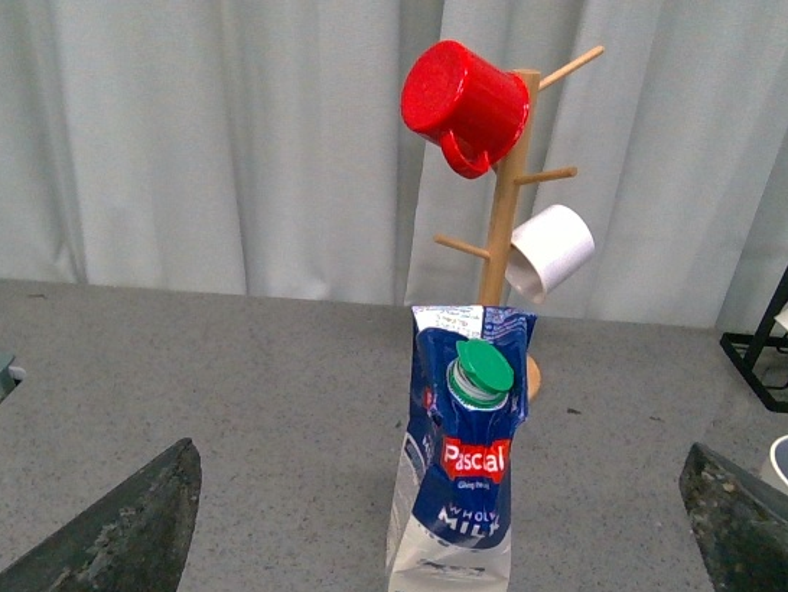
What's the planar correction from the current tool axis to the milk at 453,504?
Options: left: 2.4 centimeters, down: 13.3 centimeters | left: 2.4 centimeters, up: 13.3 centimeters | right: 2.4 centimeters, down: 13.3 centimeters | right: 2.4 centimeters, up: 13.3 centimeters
right: 2.4 centimeters, down: 13.3 centimeters
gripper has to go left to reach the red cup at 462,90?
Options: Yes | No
No
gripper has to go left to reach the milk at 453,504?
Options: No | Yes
No
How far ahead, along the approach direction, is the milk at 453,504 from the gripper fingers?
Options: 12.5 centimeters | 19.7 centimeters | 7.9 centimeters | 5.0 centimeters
12.5 centimeters
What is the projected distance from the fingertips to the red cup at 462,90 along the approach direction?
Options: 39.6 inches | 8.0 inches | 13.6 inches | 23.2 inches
13.6 inches
